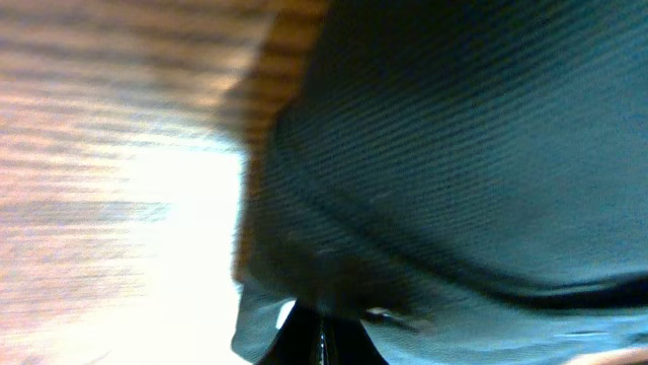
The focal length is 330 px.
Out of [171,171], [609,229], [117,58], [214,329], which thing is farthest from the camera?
[214,329]

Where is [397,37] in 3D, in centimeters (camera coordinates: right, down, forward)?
(1.4, -2.9, 6.6)

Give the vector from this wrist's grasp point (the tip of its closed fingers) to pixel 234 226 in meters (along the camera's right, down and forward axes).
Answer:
(-0.027, -0.020, 0.008)

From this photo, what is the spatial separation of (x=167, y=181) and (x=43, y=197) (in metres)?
0.031

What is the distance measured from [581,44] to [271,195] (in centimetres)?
7.8

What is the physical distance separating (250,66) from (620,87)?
0.268ft

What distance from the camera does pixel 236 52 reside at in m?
0.067

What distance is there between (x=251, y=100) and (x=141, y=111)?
0.080ft

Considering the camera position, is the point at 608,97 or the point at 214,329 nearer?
the point at 608,97

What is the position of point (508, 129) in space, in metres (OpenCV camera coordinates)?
(0.044, -0.013, 0.078)

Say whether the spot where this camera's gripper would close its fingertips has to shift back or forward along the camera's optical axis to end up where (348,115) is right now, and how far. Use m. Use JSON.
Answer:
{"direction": "back", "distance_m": 0.020}

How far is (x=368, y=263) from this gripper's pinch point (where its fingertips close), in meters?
0.018

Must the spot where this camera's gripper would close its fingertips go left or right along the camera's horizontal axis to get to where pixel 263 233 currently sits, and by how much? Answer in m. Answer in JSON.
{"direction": "left", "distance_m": 0.018}

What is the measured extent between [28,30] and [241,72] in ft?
0.123

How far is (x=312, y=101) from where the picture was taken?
75mm

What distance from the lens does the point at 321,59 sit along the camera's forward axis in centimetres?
7.0

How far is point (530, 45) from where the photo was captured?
0.216ft

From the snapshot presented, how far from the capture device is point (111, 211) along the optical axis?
90mm

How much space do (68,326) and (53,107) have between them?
3.90 inches

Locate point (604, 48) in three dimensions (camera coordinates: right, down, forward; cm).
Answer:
(5.7, -2.7, 6.6)

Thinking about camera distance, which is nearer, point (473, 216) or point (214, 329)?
point (473, 216)

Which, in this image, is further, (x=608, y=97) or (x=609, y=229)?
(x=609, y=229)

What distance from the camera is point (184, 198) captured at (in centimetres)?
9.2

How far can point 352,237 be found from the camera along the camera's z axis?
9.7cm

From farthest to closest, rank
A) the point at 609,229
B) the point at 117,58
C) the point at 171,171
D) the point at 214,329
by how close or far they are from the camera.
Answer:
the point at 214,329
the point at 609,229
the point at 171,171
the point at 117,58

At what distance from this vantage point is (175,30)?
63 millimetres

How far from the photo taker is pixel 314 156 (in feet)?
0.269
